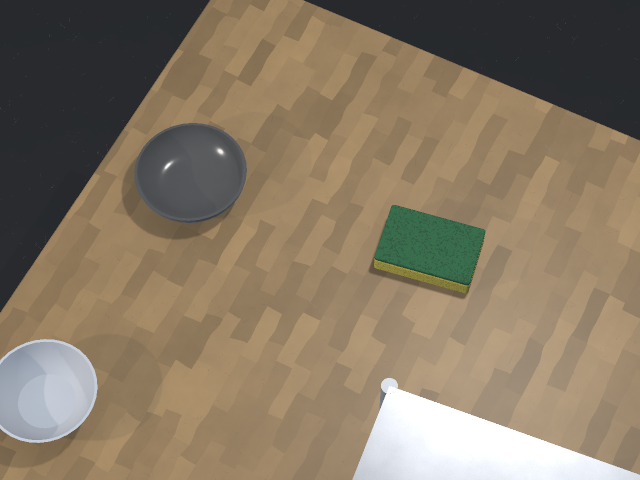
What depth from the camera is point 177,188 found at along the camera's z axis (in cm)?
179.9

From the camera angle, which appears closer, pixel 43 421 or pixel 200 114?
pixel 43 421

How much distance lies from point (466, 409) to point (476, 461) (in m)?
0.373

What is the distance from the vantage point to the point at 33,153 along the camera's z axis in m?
2.850

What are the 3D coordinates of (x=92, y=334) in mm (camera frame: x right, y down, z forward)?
(-255, 106, 1719)

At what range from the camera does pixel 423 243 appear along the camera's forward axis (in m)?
1.736

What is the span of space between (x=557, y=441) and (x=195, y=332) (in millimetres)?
416

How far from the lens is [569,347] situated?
5.594 ft

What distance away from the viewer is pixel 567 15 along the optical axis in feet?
9.772

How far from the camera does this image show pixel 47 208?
279.6cm

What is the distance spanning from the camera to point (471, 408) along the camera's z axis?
167.3cm

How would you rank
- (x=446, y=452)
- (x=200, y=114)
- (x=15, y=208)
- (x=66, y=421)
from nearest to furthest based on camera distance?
1. (x=446, y=452)
2. (x=66, y=421)
3. (x=200, y=114)
4. (x=15, y=208)

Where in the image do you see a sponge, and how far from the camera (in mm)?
(429,248), 1733 mm

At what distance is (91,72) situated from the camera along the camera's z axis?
293.1 cm

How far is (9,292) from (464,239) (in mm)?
1217

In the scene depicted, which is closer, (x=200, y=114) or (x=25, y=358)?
(x=25, y=358)

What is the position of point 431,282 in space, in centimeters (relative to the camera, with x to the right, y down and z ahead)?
(12.6, 4.8, 173.7)

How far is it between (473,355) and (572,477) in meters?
0.417
